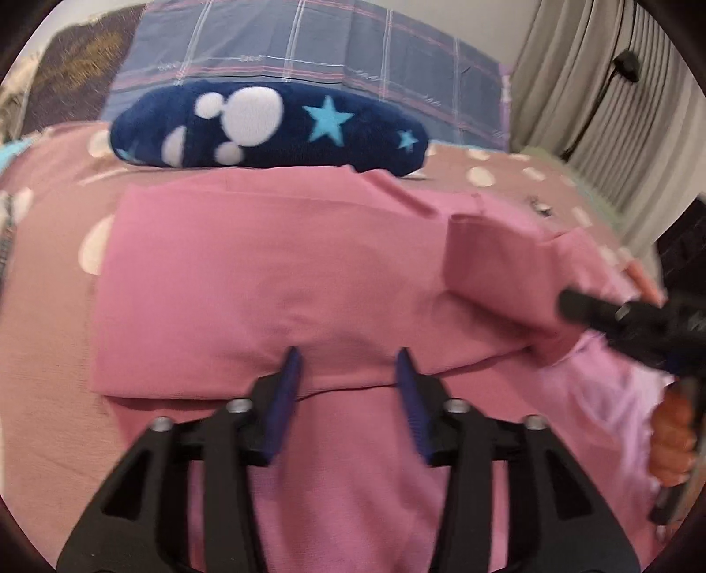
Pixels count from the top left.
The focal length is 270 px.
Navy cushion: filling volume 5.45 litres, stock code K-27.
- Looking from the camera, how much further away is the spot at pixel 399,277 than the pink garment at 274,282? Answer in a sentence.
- Compared with the pink garment at 274,282, the spot at pixel 399,277 is farther from the lens by 2.3 centimetres.
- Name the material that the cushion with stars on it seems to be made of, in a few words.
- Soft, plush fabric
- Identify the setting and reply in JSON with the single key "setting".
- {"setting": "bed"}
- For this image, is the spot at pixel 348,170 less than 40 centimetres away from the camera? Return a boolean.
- true
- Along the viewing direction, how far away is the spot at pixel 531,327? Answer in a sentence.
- The camera is separated from the spot at pixel 531,327 by 14.1 centimetres.
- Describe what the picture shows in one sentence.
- A gripper is held over pink cloth spread on a polka-dot bed cover, with a starry navy cushion behind it, a second gripper at the right and grey curtains in the background.
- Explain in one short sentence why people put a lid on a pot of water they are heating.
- A lid keeps the heat in, so the water boils sooner.
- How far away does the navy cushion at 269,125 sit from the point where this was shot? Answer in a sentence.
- From the viewpoint of this photo, the navy cushion at 269,125 is 22.1 centimetres away.
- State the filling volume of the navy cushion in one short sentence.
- The navy cushion's filling volume is 5.45 litres.
